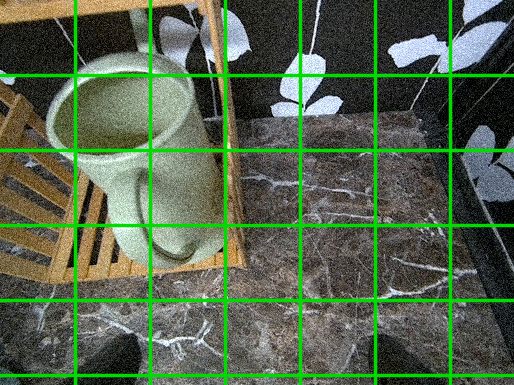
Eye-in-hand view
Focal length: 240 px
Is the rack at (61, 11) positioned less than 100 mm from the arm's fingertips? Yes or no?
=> No.
